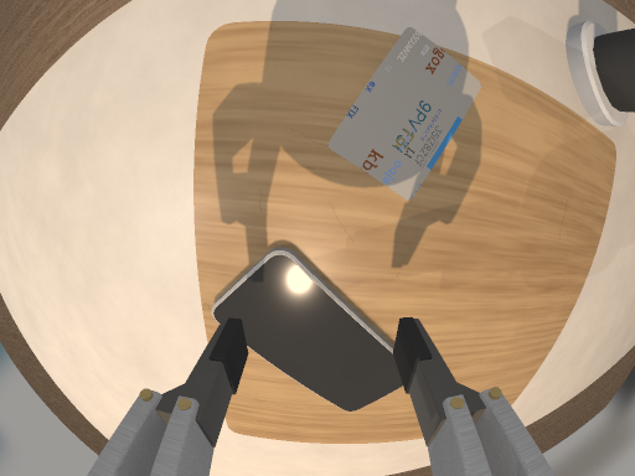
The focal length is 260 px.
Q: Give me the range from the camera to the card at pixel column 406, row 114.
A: 4.7 in
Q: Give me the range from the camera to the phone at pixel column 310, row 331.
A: 6.1 in
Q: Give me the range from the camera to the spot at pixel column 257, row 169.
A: 5.2 in
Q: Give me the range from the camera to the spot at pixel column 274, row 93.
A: 4.6 in
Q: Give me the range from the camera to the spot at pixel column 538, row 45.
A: 3.8 in
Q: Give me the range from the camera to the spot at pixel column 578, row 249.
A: 5.7 in
